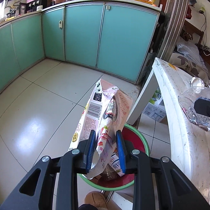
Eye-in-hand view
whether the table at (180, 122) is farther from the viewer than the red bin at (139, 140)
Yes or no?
No.
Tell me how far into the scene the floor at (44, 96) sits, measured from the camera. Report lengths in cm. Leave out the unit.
70.6
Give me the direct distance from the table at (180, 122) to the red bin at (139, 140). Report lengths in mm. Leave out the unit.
201
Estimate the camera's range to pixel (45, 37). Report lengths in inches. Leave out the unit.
34.7
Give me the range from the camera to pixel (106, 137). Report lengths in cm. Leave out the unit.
10.0
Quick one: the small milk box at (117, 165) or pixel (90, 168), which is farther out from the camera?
small milk box at (117, 165)
